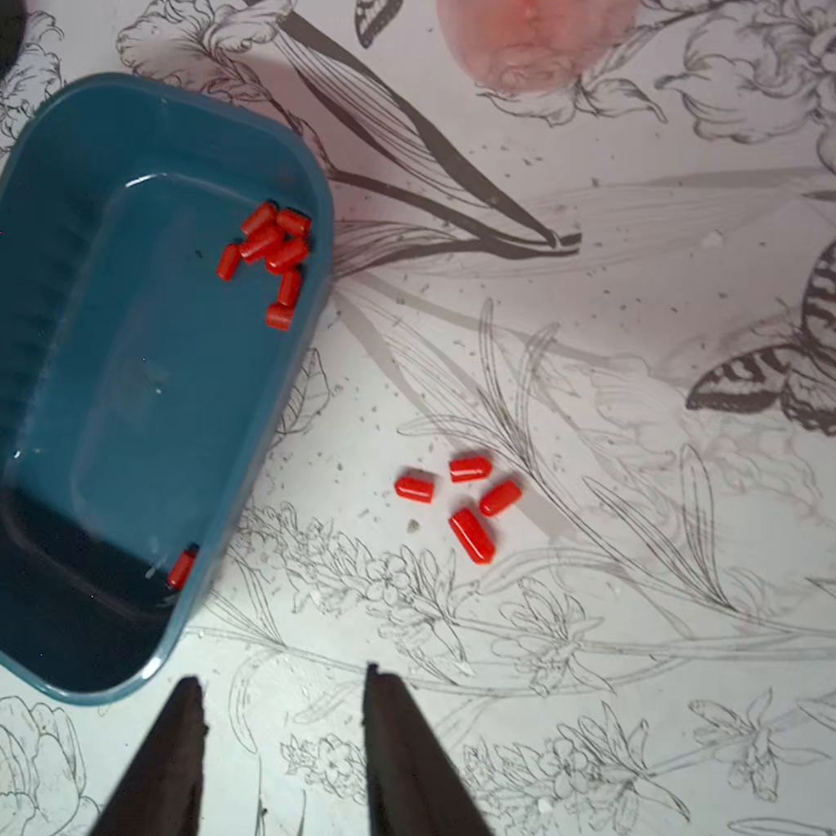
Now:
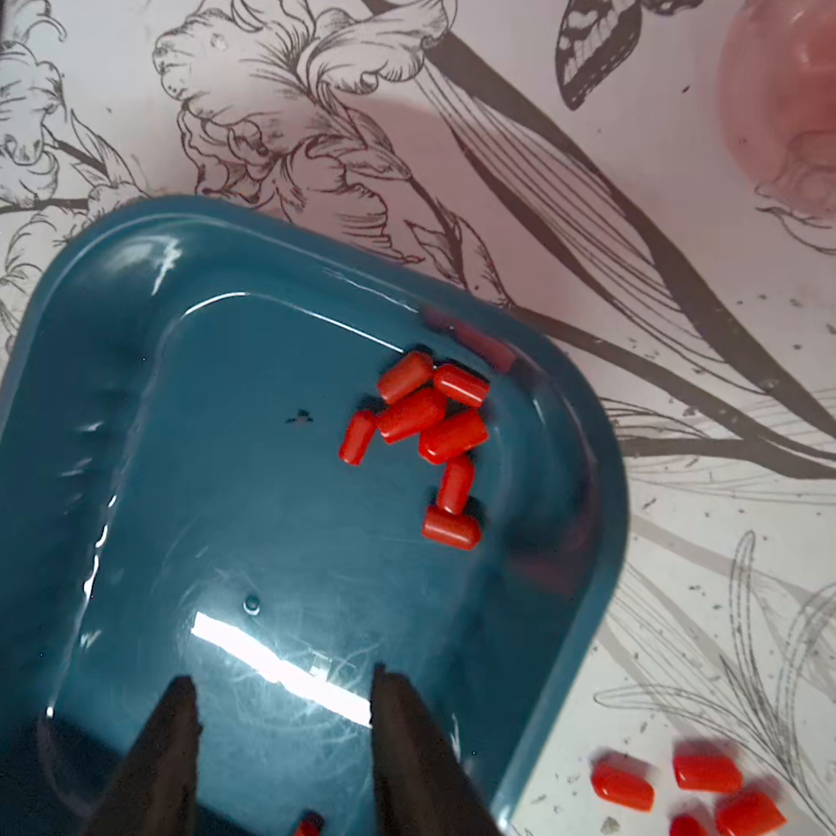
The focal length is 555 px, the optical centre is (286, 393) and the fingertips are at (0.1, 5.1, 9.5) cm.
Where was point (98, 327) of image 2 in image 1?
[61, 181]
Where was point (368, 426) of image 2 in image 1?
[235, 253]
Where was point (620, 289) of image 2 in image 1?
[399, 152]
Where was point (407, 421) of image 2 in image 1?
[258, 245]
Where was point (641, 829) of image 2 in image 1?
[433, 523]
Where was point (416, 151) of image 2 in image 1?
[274, 82]
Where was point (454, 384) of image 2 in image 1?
[287, 220]
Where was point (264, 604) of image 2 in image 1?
[165, 387]
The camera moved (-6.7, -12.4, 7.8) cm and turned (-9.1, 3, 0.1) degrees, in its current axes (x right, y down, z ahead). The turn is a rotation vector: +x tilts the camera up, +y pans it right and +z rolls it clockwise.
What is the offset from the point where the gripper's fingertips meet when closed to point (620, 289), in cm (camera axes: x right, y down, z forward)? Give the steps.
In image 1: (399, 152)
Lens distortion: small, but non-square pixels can throw off triangulation
Estimated depth ≈ 18.2 cm
Right of the camera ≈ 11.0 cm
Down from the camera ≈ -3.2 cm
Offset = (right, down, depth) - fingertips = (11.0, -3.2, 18.2) - (0.1, 5.1, 9.5) = (10.9, -8.3, 8.7) cm
Between the fingers? no
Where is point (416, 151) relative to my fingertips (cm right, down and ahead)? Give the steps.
In image 1: (274, 82)
Lens distortion: small, but non-square pixels can throw off triangulation
Estimated depth ≈ 19.3 cm
Right of the camera ≈ 4.5 cm
Down from the camera ≈ -7.8 cm
Offset = (right, down, depth) - fingertips = (4.5, -7.8, 19.3) - (0.1, 5.1, 9.5) = (4.4, -12.9, 9.8) cm
Between the fingers? no
